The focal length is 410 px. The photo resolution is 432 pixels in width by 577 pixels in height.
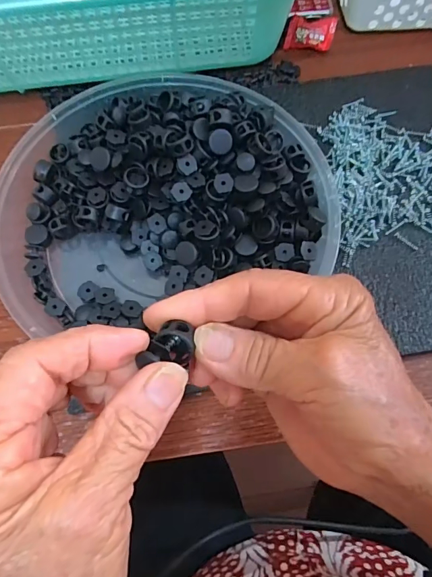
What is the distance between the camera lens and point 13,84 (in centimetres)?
35.6

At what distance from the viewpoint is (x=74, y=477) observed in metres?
0.130

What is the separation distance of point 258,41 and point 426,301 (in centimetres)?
25.1

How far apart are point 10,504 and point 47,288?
0.190 m

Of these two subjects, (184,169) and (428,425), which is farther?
(184,169)

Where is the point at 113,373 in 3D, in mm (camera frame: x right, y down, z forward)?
(-41, 34, 165)

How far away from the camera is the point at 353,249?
1.009ft

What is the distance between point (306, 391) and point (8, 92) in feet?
1.241

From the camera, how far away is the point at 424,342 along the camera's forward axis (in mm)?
284

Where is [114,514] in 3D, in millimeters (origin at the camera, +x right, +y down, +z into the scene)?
(-32, 71, 130)

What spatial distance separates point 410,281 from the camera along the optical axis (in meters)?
0.302

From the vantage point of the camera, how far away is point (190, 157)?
28.1cm

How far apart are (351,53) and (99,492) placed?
0.417 meters

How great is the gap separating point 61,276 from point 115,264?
0.040 m

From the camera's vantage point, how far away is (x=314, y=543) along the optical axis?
0.321 meters

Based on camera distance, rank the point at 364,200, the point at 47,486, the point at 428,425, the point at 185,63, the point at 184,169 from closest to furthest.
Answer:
the point at 47,486, the point at 428,425, the point at 184,169, the point at 364,200, the point at 185,63

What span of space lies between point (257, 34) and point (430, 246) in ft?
0.717

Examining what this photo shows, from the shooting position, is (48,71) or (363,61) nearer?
(48,71)

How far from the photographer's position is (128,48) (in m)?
0.336

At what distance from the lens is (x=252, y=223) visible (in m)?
0.284

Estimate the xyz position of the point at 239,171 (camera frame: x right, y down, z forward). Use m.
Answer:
(0.017, -0.081, 0.287)

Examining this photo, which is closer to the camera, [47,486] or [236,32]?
[47,486]

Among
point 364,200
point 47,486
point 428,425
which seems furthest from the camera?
point 364,200
